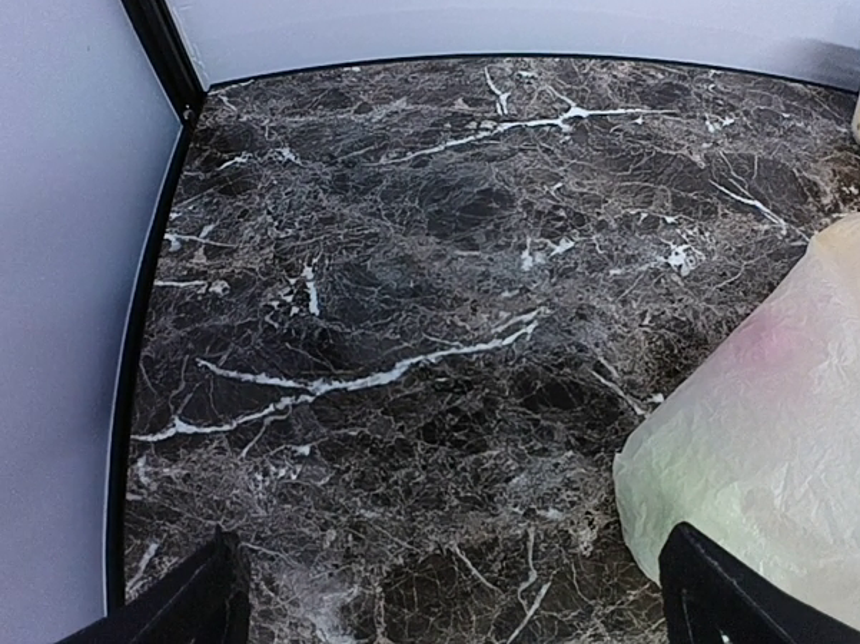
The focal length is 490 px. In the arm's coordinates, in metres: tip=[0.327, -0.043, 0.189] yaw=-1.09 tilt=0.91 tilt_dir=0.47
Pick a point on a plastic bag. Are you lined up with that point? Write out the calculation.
Plastic bag: pixel (780, 450)
Spot straight below the gripper: (451, 552)
Error right in the picture: about 0.142 m
Error up in the picture: about 0.028 m
Picture right, in the arm's axes = (cos(yaw), sin(yaw)) = (cos(-1.09), sin(-1.09)) = (0.462, -0.887)
Picture up, in the arm's axes = (-sin(yaw), cos(yaw)) = (0.887, 0.462)
Move = error right * picture right + error up * picture up = 0.142 * (0.462, -0.887) + 0.028 * (0.887, 0.462) = (0.090, -0.113) m
Target = tip + move = (0.327, -0.043) + (0.090, -0.113) = (0.417, -0.156) m
Length of the move = sqrt(0.090^2 + (-0.113)^2) = 0.144 m
Lined up (within 0.02 m)? 0.144 >= 0.02, so no
